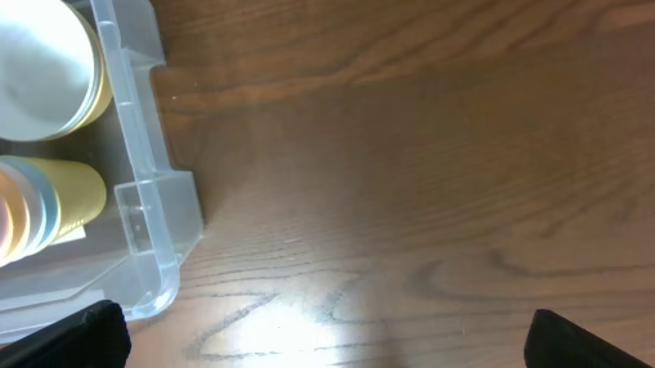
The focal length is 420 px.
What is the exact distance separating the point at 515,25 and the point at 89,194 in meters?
0.409

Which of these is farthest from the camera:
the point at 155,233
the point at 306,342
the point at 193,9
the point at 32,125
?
the point at 306,342

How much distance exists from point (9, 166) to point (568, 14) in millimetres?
467

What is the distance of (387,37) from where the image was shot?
1.257 ft

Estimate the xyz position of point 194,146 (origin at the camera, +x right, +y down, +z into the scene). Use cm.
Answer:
(-12.6, -3.6, 39.6)

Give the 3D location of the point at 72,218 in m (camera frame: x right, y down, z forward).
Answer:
(-0.207, 0.028, 0.334)

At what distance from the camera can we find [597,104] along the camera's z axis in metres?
0.388

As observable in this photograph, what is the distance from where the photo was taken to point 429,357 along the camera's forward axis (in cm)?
41.6

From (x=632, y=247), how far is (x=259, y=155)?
0.368m

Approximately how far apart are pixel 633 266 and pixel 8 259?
0.522 m

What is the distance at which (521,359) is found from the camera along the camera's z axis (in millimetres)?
414

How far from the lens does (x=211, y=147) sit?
39.6 cm

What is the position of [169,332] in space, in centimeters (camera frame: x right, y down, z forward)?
(-16.0, 15.0, 41.7)

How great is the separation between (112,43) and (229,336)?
293 mm

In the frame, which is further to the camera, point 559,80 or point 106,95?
point 559,80

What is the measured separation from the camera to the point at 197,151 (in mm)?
396

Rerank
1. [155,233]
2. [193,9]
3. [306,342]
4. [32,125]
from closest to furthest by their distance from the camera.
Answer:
[155,233] → [32,125] → [193,9] → [306,342]

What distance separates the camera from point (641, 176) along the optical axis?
39.4 cm

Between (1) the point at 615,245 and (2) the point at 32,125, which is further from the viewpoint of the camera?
(1) the point at 615,245

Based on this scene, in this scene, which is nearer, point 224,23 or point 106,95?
point 106,95

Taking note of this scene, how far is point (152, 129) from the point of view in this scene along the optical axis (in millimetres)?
377

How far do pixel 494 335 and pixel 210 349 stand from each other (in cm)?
28.4

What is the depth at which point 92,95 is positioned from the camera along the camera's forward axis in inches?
12.38
